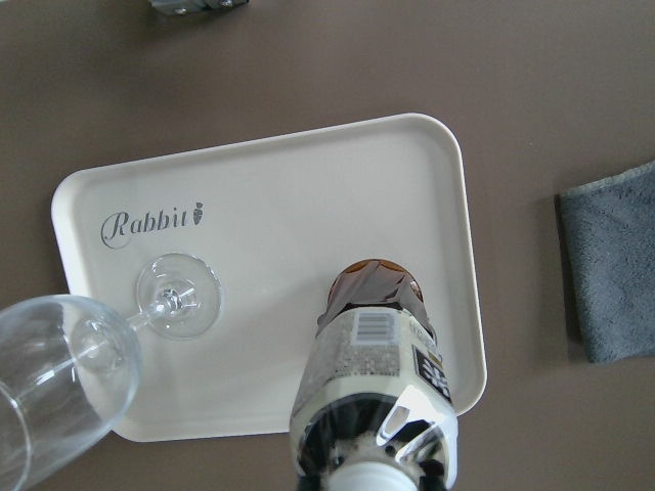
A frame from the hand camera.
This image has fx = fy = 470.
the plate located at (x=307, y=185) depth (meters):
0.343
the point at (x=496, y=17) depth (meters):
0.310
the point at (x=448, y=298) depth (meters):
0.343
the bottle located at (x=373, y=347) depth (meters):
0.157
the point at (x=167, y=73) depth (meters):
0.344
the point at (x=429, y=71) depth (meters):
0.321
